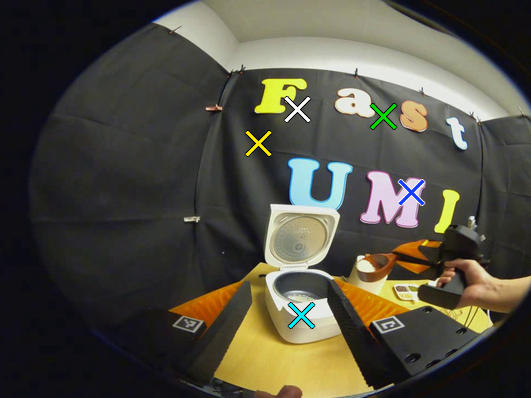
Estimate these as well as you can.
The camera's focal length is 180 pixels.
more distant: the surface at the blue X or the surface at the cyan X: The surface at the blue X
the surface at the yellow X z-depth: 93.2 centimeters
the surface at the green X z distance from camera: 71.5 centimeters
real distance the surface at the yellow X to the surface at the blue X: 88.6 centimeters
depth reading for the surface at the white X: 86.5 centimeters
